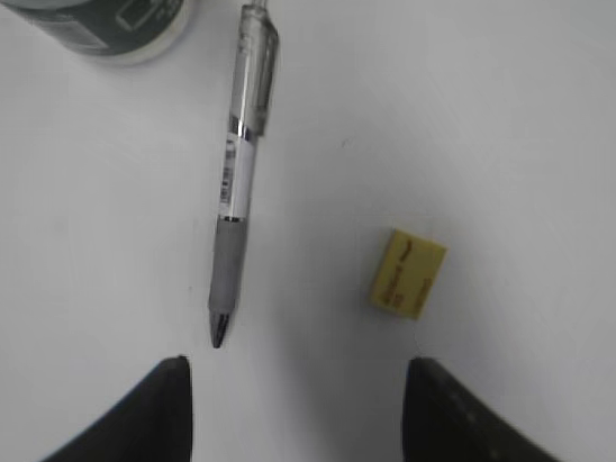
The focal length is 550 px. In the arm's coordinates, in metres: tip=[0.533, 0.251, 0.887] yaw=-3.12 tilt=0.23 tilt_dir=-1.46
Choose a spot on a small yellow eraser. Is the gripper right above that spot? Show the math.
Small yellow eraser: at (413, 259)
Going straight down, the gripper lands at: (296, 287)
Error right in the image ≈ 0.046 m
Error up in the image ≈ 0.014 m
Image right, in the arm's axes = (cos(yaw), sin(yaw)) = (cos(-3.12), sin(-3.12)) = (-1.000, -0.022)
Image up, in the arm's axes = (-sin(yaw), cos(yaw)) = (0.022, -1.000)
Move = error right × image right + error up × image up = 0.046 × (-1.000, -0.022) + 0.014 × (0.022, -1.000) = (-0.046, -0.015) m
Goal = tip + move = (0.533, 0.251) + (-0.046, -0.015) = (0.487, 0.236) m
Distance to move = √((-0.046)² + (-0.015)²) = 0.048 m
Lined up (within 0.02 m)? 0.048 ≥ 0.02, so no
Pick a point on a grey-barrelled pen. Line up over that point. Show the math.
Grey-barrelled pen: at (257, 47)
Going straight down, the gripper lands at: (296, 287)
Error right in the image ≈ -0.016 m
Error up in the image ≈ 0.093 m
Image right, in the arm's axes = (cos(yaw), sin(yaw)) = (cos(-3.12), sin(-3.12)) = (-1.000, -0.022)
Image up, in the arm's axes = (-sin(yaw), cos(yaw)) = (0.022, -1.000)
Move = error right × image right + error up × image up = -0.016 × (-1.000, -0.022) + 0.093 × (0.022, -1.000) = (0.018, -0.093) m
Goal = tip + move = (0.533, 0.251) + (0.018, -0.093) = (0.551, 0.158) m
Distance to move = √(0.018² + (-0.093)²) = 0.095 m
Lined up already (within 0.02 m)? 0.095 ≥ 0.02, so no
